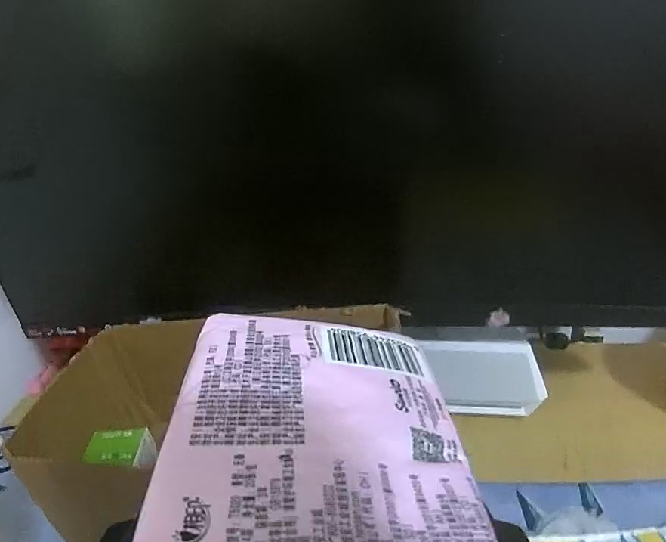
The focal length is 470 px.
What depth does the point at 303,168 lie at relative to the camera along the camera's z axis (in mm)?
279

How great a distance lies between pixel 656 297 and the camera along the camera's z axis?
26.9 cm

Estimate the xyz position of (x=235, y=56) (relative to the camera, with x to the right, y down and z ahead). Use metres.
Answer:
(-0.054, -0.127, 0.249)

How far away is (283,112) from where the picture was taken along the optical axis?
0.860ft

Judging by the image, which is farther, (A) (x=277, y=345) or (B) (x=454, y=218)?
(B) (x=454, y=218)

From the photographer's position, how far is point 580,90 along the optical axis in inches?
8.73

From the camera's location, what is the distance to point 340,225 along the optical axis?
29.3cm

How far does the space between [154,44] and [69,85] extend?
74 millimetres

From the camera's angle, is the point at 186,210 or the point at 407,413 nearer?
the point at 407,413

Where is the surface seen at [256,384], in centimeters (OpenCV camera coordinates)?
(-1.7, 2.5, 10.0)

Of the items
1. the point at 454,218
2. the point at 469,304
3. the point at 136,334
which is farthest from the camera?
the point at 136,334

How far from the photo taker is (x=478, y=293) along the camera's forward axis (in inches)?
11.74

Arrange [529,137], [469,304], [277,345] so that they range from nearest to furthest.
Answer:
[277,345] → [529,137] → [469,304]

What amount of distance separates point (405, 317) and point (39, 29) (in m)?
0.333

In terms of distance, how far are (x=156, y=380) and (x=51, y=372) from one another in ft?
0.823

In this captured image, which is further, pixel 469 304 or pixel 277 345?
pixel 469 304

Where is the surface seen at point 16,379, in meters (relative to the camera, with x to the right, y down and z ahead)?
(-0.405, 0.121, 0.486)

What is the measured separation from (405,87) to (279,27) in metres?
0.077

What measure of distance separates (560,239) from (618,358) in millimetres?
210

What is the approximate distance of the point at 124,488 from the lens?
0.634ft

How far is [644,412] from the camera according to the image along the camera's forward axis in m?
0.318

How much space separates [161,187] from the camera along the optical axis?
300mm

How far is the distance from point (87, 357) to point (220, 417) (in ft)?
0.945
